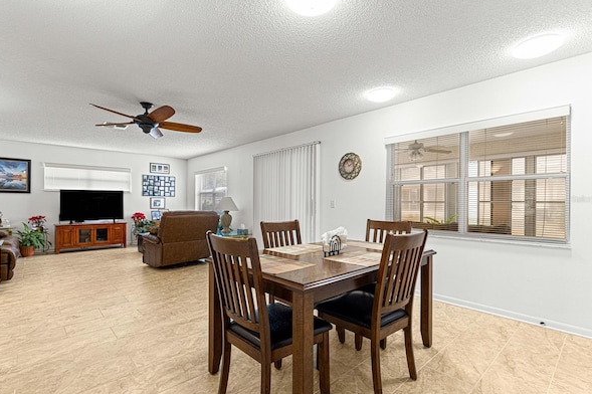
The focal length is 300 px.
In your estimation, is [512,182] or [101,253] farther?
[101,253]

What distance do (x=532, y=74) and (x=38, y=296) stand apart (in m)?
5.83

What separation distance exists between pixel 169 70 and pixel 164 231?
2698mm

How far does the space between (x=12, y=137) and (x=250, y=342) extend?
6.90 meters

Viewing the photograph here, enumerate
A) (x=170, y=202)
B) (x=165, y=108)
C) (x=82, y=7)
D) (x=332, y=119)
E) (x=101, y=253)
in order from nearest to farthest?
(x=82, y=7), (x=165, y=108), (x=332, y=119), (x=101, y=253), (x=170, y=202)

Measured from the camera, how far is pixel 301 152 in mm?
5168

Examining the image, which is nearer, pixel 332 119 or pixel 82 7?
pixel 82 7

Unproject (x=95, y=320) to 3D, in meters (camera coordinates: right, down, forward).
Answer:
(-1.92, 1.18, 2.79)

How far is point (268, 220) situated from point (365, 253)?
367 centimetres

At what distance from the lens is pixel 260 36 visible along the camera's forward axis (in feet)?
7.53

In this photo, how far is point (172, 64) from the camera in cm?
274

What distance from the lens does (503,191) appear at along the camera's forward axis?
10.2 feet

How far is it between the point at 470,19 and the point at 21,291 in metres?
5.42

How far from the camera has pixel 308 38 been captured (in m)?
2.34

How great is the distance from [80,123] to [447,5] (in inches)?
203

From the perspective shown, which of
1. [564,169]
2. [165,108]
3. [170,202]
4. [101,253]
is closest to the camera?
[564,169]

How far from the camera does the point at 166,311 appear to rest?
305 centimetres

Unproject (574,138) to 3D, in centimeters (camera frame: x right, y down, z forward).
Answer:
(242, -51, 271)

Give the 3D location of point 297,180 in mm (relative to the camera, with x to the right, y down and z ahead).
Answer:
(9, -287, 5209)

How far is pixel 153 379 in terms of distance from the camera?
1.89m

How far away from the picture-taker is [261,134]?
5520mm

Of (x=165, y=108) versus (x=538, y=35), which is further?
(x=165, y=108)

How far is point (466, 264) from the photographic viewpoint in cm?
329
